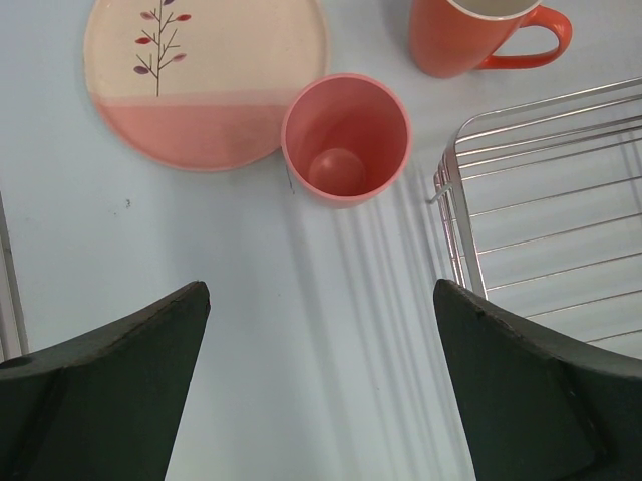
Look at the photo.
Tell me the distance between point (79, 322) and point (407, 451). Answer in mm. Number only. 297
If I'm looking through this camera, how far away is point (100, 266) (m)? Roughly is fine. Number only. 0.33
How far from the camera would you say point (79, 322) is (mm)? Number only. 327
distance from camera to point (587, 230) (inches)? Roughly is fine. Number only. 13
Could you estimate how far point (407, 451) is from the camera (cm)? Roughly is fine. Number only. 33
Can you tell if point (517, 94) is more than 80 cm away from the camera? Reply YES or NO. NO
